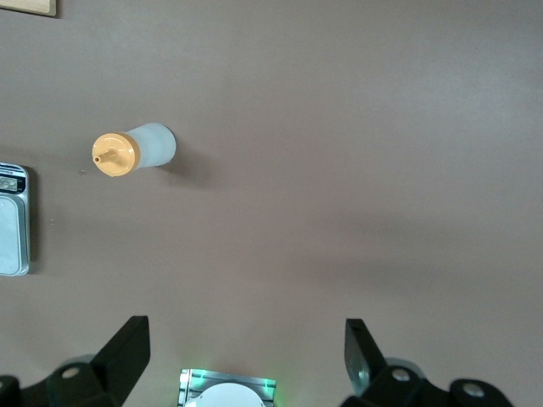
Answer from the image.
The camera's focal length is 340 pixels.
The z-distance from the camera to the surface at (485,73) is 54 centimeters.
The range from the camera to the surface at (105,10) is 51 centimeters.
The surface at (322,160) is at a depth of 57 centimeters.
